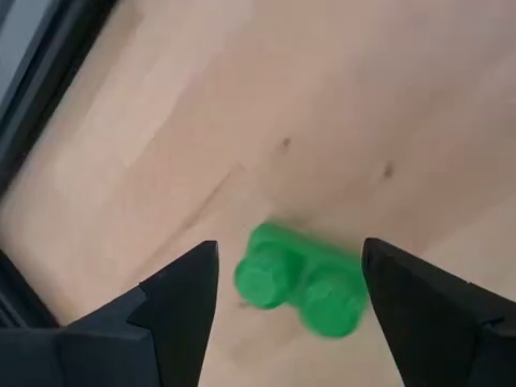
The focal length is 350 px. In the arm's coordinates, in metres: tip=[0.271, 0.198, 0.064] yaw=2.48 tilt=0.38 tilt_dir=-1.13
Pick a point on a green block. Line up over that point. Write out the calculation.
Green block: pixel (296, 270)
Spot straight below the gripper: (327, 211)
Offset right in the picture ≈ -0.009 m
Offset up in the picture ≈ -0.024 m
Picture right, in the arm's axes = (cos(yaw), sin(yaw)) = (cos(2.48), sin(2.48)) = (-0.789, 0.614)
Picture up, in the arm's axes = (-sin(yaw), cos(yaw)) = (-0.614, -0.789)
Move = offset right · picture right + offset up · picture up = -0.009 · (-0.789, 0.614) + (-0.024) · (-0.614, -0.789) = (0.022, 0.013) m
Goal = tip + move = (0.271, 0.198) + (0.022, 0.013) = (0.293, 0.211) m
Length of the move = √(0.022² + 0.013²) = 0.026 m
Lined up before moving (within 0.02 m)? 0.026 ≥ 0.02, so no
